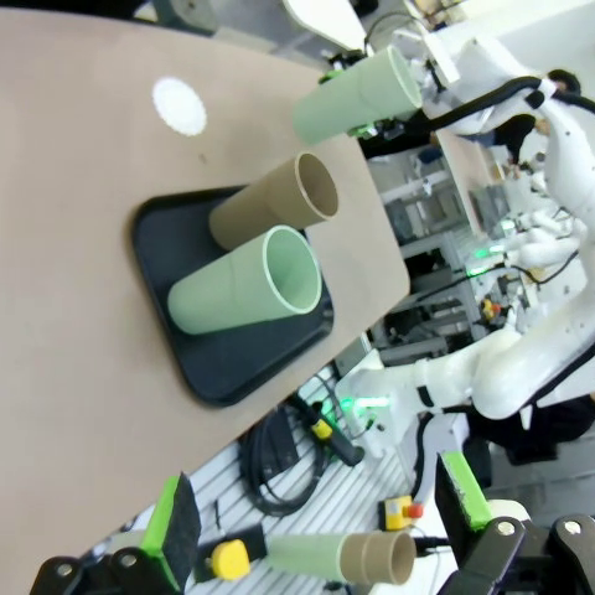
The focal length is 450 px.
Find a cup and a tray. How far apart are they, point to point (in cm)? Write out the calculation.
Cup: pixel (296, 197), depth ≈ 49.7 cm
Tray: pixel (224, 365), depth ≈ 54.8 cm
Offset across the image ≈ 21.3 cm
Depth offset = 54.8 - 49.7 = 5.1 cm
Total distance = sqrt(offset across the image^2 + depth offset^2) = sqrt(21.3^2 + 5.1^2) = 21.9 cm
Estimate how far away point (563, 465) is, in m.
3.199
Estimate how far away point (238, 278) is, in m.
0.415
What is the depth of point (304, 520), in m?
0.801
